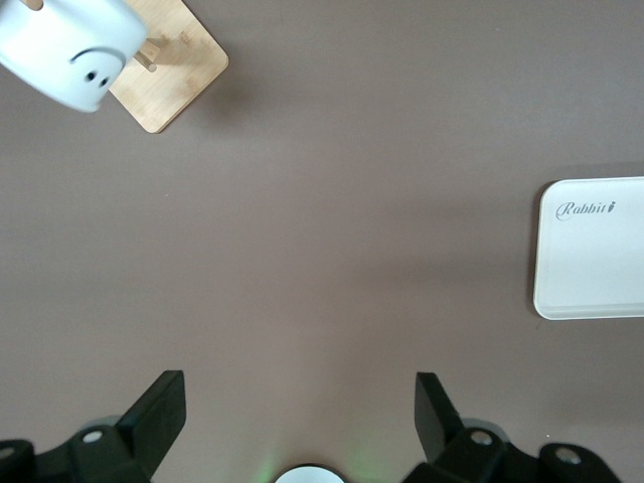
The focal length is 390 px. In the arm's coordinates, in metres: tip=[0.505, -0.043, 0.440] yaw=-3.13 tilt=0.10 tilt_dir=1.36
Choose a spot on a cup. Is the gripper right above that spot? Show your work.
Cup: pixel (70, 45)
Where the gripper would land: (324, 233)
Error right in the picture ≈ -0.177 m
Error up in the picture ≈ 0.189 m
Picture right, in the arm's axes = (cos(yaw), sin(yaw)) = (cos(-3.13), sin(-3.13)) = (-1.000, -0.012)
Picture up, in the arm's axes = (-sin(yaw), cos(yaw)) = (0.012, -1.000)
Move = error right · picture right + error up · picture up = -0.177 · (-1.000, -0.012) + 0.189 · (0.012, -1.000) = (0.179, -0.187) m
Goal = tip + move = (0.505, -0.043) + (0.179, -0.187) = (0.684, -0.230) m
Distance to move = √(0.179² + (-0.187)²) = 0.259 m
Lined up (within 0.02 m)? 0.259 ≥ 0.02, so no
